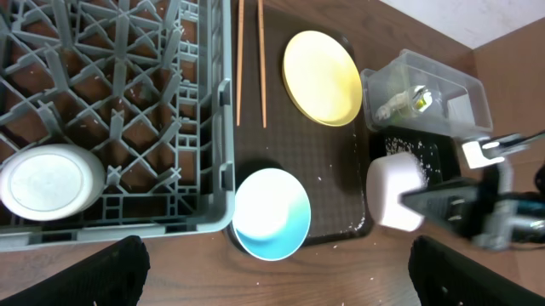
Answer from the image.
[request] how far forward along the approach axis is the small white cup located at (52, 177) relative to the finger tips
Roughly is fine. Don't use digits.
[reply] Eleven centimetres.
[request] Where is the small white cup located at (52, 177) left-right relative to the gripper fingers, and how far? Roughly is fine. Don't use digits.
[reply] Seventeen centimetres to the left.
